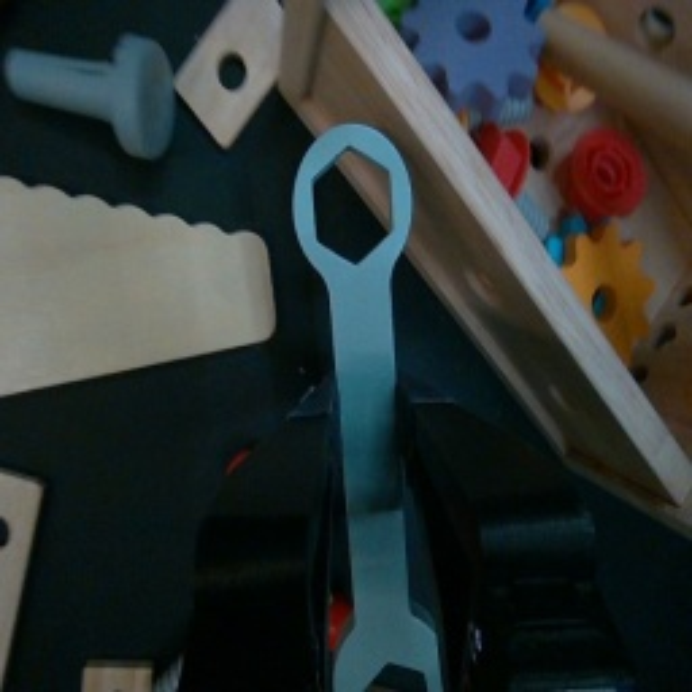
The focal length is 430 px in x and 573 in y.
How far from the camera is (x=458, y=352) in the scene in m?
0.210

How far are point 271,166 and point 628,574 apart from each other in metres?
0.247

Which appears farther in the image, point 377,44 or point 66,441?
point 66,441

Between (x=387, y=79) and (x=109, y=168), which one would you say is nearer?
(x=387, y=79)

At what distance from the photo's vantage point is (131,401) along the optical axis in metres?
0.182

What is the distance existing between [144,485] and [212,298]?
0.068m

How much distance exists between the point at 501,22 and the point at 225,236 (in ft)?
0.422

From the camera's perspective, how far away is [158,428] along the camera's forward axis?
0.184 m

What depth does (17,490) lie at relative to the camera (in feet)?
0.565

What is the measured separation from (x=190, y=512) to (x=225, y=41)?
15.5cm

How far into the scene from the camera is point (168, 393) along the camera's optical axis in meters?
0.184

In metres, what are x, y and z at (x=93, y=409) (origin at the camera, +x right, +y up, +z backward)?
(-0.108, -0.021, -0.179)

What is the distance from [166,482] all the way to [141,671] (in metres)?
0.063

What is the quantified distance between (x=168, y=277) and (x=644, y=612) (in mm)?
281

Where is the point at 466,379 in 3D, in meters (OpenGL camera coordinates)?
(0.059, -0.013, -0.212)

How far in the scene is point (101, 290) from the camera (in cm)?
17.4

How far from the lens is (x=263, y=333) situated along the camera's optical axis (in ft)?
0.617

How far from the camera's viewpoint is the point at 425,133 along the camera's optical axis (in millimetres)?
132

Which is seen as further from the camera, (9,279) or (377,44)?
(9,279)

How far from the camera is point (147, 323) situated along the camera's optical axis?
178 millimetres

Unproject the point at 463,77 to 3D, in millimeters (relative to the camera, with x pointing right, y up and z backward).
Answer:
(43, 75, -159)
